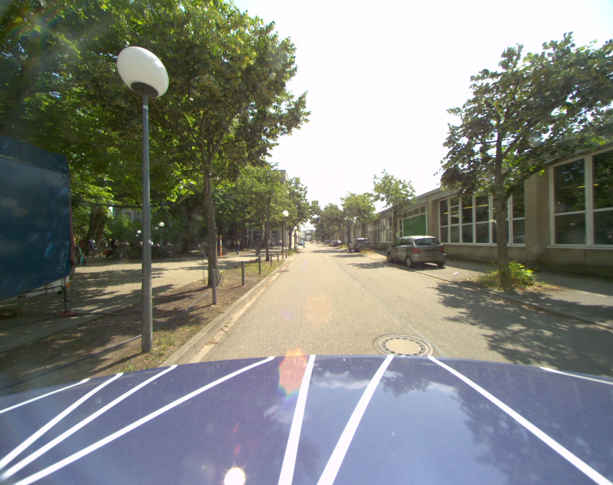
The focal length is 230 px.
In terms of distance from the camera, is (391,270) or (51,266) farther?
(391,270)

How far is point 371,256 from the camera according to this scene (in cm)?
1971

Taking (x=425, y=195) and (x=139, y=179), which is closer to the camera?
(x=139, y=179)

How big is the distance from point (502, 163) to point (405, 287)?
15.4 ft

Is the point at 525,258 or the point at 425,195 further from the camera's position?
the point at 425,195

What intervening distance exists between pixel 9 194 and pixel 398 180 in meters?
17.4

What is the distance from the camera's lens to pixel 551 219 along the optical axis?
8484mm

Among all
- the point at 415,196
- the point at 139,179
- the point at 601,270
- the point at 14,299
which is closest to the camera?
the point at 139,179

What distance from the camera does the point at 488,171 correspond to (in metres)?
8.32

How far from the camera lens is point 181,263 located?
15.8m

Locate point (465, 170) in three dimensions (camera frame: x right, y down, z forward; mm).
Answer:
(5850, -2645, 8283)

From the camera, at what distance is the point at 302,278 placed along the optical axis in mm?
10071

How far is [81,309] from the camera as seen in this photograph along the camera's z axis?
5.53 meters

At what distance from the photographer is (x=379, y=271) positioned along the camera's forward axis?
11200mm

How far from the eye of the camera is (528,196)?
29.2 ft

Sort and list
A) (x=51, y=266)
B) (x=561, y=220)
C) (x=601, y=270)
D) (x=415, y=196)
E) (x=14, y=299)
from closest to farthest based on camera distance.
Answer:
(x=14, y=299)
(x=51, y=266)
(x=601, y=270)
(x=561, y=220)
(x=415, y=196)

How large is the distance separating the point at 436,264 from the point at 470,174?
5690 mm

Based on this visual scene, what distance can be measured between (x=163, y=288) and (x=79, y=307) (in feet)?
7.13

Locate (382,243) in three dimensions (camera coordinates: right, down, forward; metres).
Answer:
(9.71, 0.12, 29.04)

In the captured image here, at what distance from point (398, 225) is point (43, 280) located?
2434 centimetres

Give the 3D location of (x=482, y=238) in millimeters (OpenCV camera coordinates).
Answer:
(10586, -216, 13548)

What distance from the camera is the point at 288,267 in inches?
553

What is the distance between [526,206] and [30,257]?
1444cm
